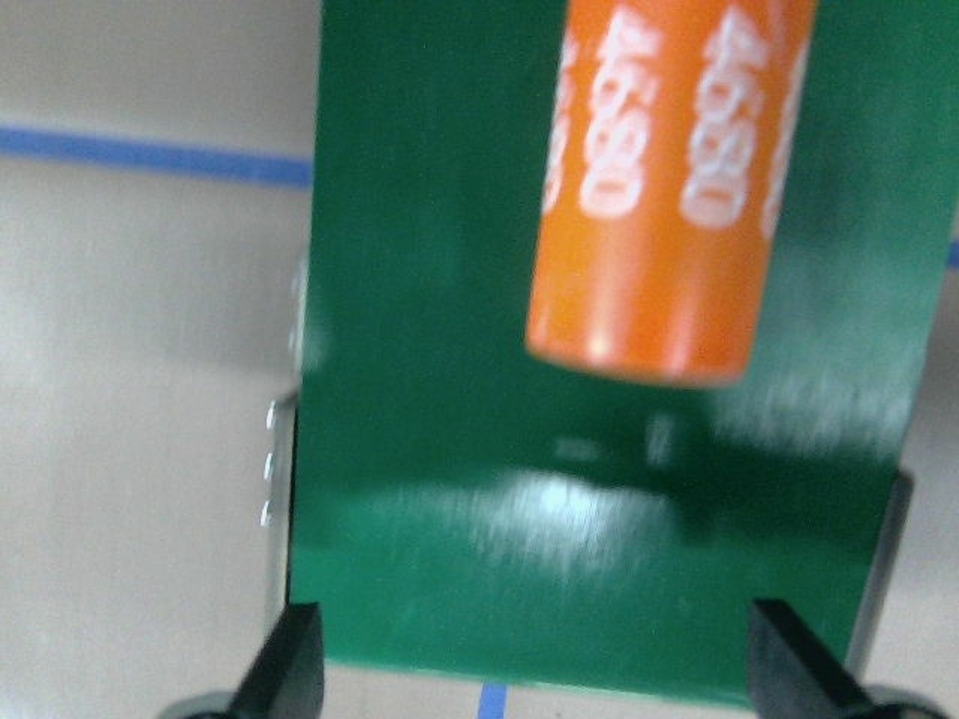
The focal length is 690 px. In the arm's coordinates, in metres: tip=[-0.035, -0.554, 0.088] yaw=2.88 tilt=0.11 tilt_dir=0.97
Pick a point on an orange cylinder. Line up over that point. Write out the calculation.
Orange cylinder: at (678, 90)
Where the gripper would land: (534, 572)
Gap right in the picture ≈ 0.023 m
Gap up in the picture ≈ 0.111 m
Picture right, in the arm's axes = (cos(yaw), sin(yaw)) = (cos(2.88), sin(2.88)) = (-0.966, 0.259)
Picture up, in the arm's axes = (-sin(yaw), cos(yaw)) = (-0.259, -0.966)
Move = gap right · picture right + gap up · picture up = 0.023 · (-0.966, 0.259) + 0.111 · (-0.259, -0.966) = (-0.051, -0.101) m
Target = tip + move = (-0.035, -0.554) + (-0.051, -0.101) = (-0.086, -0.655) m
Distance to move = √((-0.051)² + (-0.101)²) = 0.113 m
Lined up already (within 0.02 m)? 0.113 ≥ 0.02, so no
